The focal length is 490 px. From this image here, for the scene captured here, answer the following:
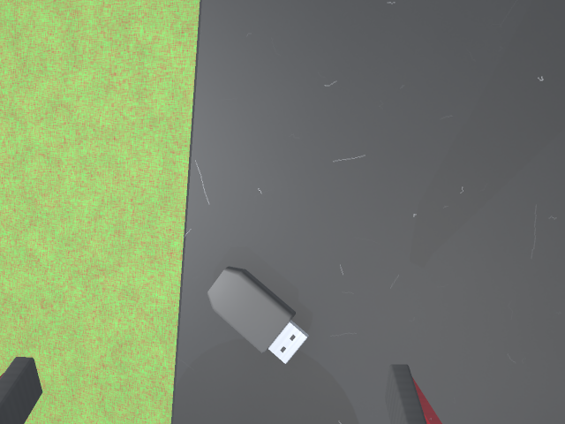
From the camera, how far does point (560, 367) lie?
0.165m

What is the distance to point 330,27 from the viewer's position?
0.179m

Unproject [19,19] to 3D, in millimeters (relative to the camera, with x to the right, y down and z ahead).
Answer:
(-694, -507, 1288)

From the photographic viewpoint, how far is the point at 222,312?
7.48 inches

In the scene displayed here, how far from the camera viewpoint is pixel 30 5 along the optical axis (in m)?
1.276

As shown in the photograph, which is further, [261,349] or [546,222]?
[261,349]

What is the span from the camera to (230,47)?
0.190 m

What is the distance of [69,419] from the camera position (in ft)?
4.346

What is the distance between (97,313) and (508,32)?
4.233 feet

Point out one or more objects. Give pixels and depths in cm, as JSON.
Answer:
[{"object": "plug", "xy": [256, 313], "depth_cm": 18.6}]

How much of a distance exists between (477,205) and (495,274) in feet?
0.081

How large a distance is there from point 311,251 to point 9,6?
144.3cm

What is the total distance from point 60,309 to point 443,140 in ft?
4.411

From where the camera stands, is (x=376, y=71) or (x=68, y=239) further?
(x=68, y=239)

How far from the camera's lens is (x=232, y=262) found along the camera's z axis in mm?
196

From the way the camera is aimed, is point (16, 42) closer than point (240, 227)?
No

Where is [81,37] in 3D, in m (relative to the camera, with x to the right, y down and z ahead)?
(-0.511, -0.444, 1.240)

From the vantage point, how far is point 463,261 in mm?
172
